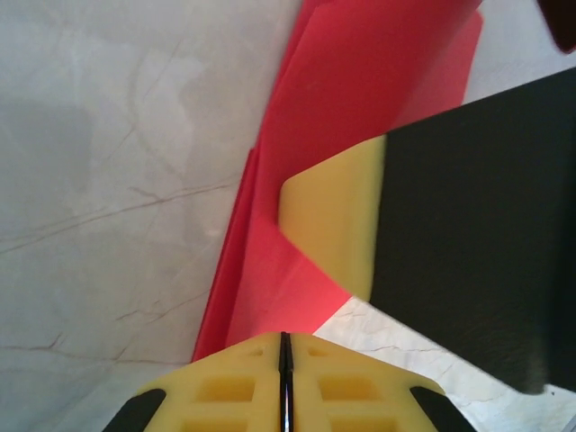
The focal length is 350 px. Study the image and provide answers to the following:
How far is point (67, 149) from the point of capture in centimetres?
7.3

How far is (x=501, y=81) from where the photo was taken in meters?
0.176

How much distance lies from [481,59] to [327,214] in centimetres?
13.6

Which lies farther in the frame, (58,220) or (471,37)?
(471,37)

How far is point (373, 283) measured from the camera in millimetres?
72

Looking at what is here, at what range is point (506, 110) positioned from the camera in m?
0.061

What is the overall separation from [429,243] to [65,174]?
75 millimetres

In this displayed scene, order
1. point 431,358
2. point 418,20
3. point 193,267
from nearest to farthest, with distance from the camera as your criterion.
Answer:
point 193,267 < point 418,20 < point 431,358

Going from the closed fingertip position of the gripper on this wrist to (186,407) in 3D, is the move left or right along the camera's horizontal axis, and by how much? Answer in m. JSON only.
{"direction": "left", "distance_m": 0.017}

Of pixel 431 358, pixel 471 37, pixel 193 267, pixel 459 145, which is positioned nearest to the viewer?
pixel 459 145

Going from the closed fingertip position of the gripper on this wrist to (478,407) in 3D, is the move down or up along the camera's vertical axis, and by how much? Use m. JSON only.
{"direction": "down", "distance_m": 0.085}

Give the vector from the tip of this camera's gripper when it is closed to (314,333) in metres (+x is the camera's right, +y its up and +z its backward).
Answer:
(0.010, -0.006, -0.031)

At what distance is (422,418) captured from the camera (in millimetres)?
54

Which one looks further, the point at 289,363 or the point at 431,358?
the point at 431,358

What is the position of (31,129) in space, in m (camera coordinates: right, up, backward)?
(-0.049, 0.017, -0.068)

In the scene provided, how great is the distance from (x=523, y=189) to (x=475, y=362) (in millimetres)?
33

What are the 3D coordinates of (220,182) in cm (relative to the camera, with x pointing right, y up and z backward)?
(-1.7, 0.9, -9.4)

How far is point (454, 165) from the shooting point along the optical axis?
64 mm

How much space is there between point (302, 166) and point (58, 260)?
68mm

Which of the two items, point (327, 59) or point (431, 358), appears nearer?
point (327, 59)

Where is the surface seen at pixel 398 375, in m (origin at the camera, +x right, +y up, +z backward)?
(0.022, -0.030, -0.067)

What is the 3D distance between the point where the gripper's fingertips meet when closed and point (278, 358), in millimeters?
20

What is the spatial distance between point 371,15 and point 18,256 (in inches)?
4.52

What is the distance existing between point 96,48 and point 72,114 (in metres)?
0.015

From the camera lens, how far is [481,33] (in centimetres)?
15.8

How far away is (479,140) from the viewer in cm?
6.3

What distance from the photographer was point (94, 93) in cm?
7.4
